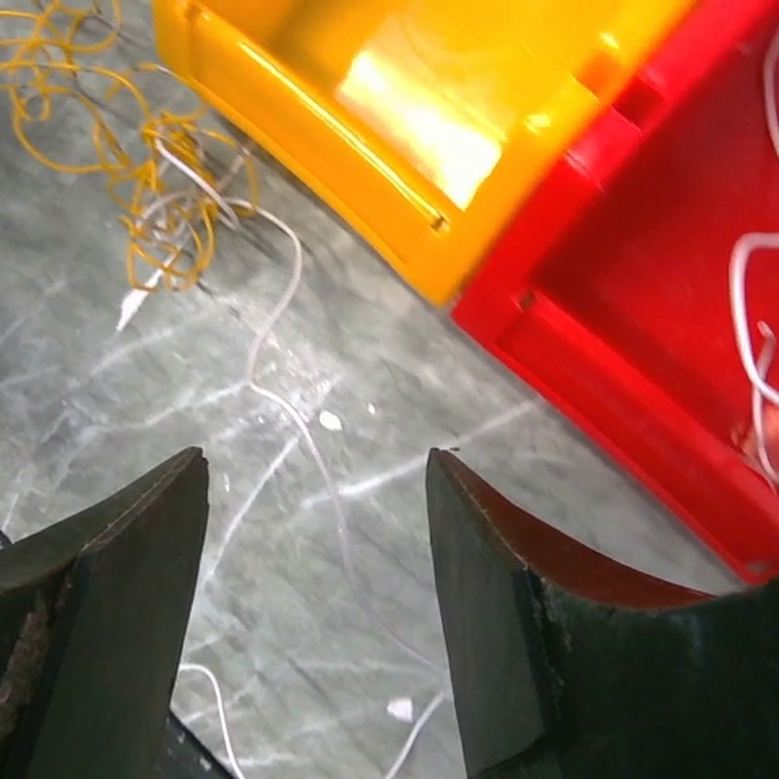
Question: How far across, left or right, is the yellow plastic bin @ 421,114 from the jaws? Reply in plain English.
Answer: Roughly 3.1 centimetres to the right for the yellow plastic bin @ 421,114.

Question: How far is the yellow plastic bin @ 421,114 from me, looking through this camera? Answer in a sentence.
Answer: I'd estimate 20.5 centimetres.

